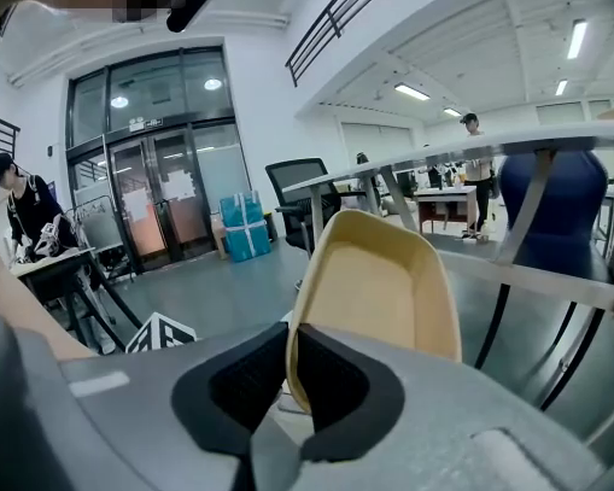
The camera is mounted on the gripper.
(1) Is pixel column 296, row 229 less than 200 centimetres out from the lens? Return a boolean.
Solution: True
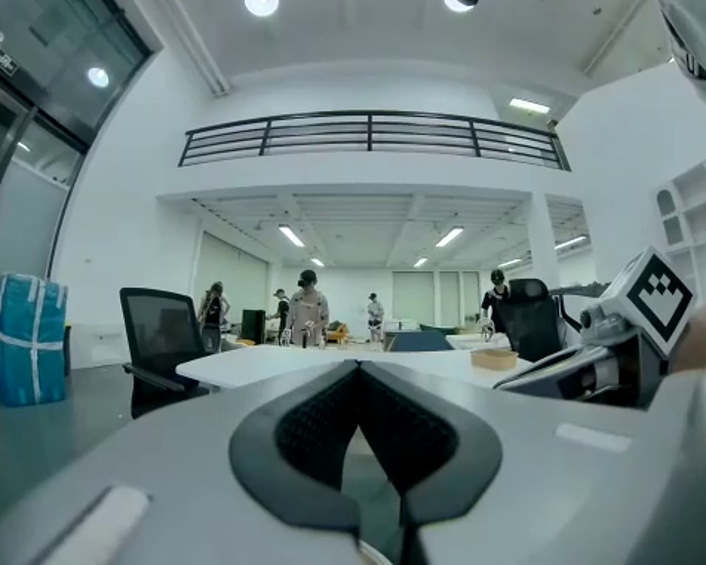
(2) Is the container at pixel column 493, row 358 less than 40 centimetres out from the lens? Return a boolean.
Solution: False
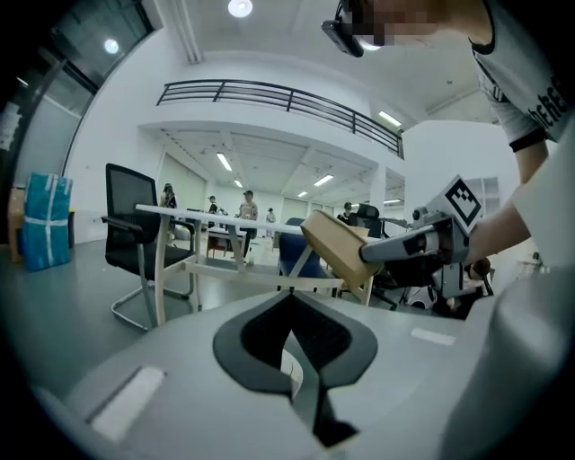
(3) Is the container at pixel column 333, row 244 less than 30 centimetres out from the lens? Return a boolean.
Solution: True
